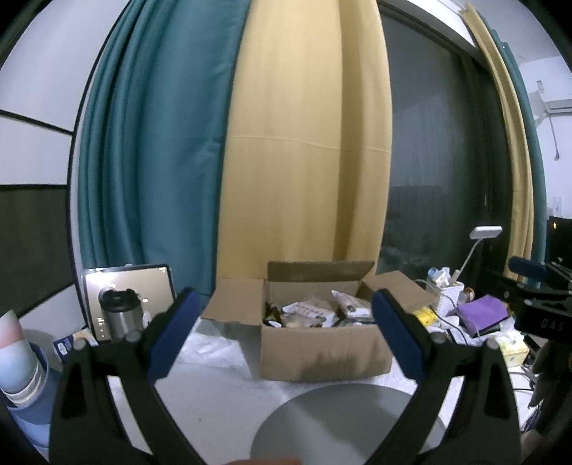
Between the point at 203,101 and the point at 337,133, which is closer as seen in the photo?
the point at 203,101

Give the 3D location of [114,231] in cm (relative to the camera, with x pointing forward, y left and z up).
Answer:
(44.8, 44.5, -0.2)

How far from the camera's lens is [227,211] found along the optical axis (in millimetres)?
517

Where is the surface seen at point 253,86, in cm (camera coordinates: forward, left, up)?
(44.8, 7.5, 35.1)

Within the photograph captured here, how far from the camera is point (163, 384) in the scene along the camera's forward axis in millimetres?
289

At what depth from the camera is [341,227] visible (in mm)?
597

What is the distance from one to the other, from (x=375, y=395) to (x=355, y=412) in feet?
0.192

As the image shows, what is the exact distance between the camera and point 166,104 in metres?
0.429

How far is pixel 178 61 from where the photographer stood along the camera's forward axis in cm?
40.3

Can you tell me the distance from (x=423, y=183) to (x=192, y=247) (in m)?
0.904

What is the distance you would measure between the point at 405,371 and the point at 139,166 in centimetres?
59.9

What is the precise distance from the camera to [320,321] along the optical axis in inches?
16.96

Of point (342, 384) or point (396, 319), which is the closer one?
point (396, 319)

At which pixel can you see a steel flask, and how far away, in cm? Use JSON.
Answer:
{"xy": [118, 315], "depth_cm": 27.5}

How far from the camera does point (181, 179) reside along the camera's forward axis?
0.501 meters

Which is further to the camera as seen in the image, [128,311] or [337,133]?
[337,133]

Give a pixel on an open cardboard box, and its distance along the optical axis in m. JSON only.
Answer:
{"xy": [322, 347], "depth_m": 0.343}

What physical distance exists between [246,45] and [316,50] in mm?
204

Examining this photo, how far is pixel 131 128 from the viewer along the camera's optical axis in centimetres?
42.5

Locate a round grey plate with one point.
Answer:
(343,419)
